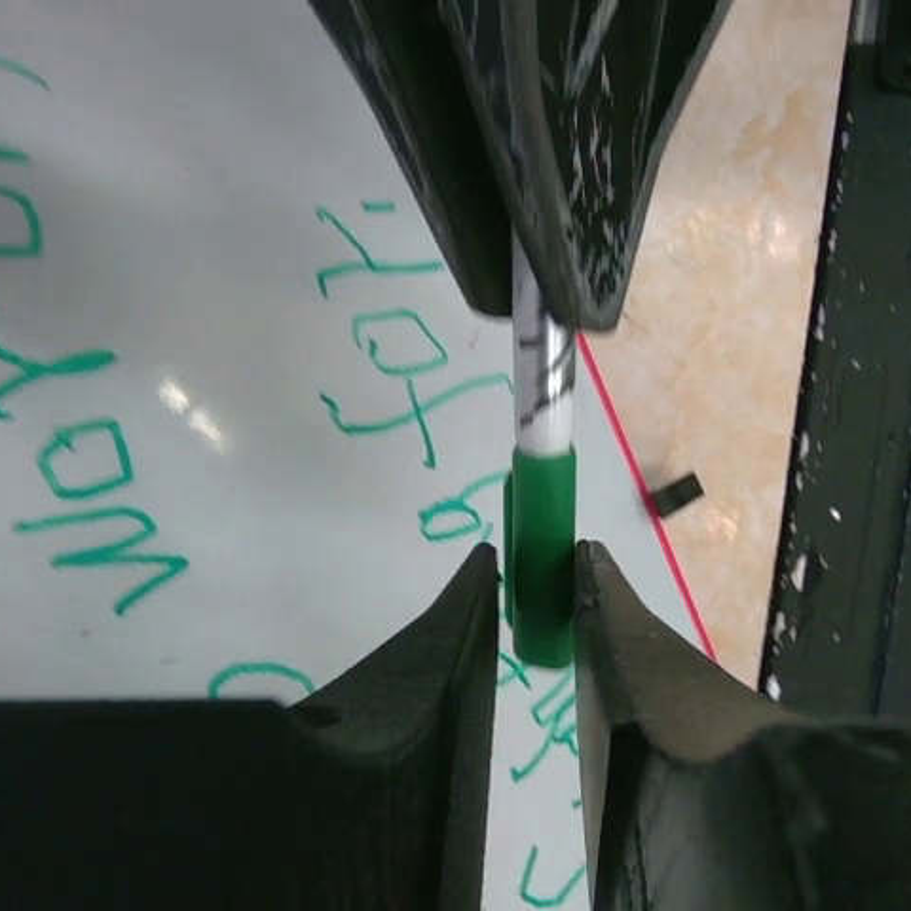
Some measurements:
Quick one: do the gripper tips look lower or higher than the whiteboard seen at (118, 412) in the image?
Lower.

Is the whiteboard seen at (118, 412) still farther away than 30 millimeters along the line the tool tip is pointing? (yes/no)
Yes.

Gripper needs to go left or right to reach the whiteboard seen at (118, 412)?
left

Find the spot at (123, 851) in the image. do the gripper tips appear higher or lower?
Higher.

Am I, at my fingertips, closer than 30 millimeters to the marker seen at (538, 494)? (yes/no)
Yes.

